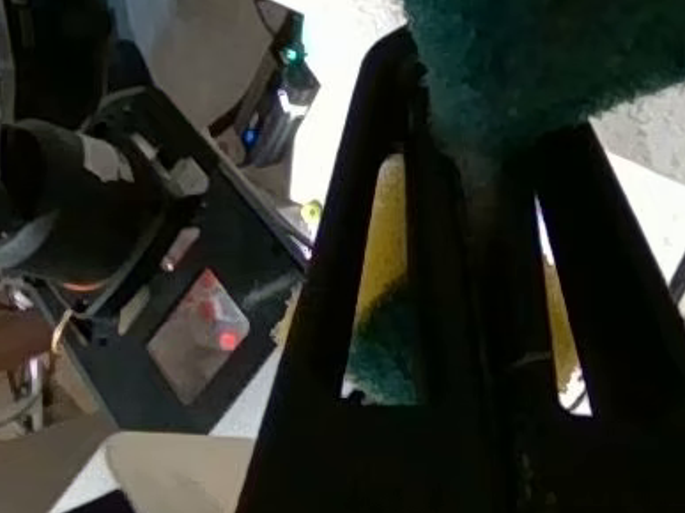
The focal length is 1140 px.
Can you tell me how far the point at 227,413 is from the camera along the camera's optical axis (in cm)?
64.9

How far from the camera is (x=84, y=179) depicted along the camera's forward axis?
24.85 inches

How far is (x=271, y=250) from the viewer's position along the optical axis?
64.5 cm

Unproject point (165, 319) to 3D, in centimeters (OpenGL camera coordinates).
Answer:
(-10.3, -3.5, -67.2)

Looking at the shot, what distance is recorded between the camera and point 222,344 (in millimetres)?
653

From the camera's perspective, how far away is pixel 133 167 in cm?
67.2

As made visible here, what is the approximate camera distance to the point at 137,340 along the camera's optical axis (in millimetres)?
680

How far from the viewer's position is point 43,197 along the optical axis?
617mm

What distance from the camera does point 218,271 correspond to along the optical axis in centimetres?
65.9

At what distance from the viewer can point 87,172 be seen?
0.636 m
